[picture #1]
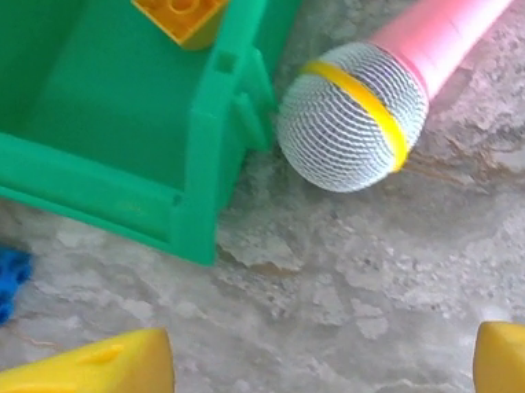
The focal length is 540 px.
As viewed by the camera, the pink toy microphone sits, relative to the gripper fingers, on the right.
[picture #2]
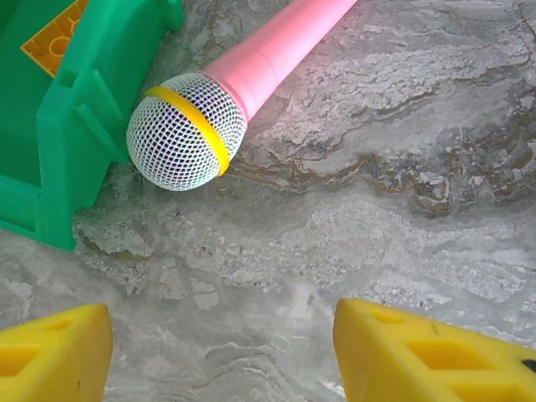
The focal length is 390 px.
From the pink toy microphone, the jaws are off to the right as seen in the photo.
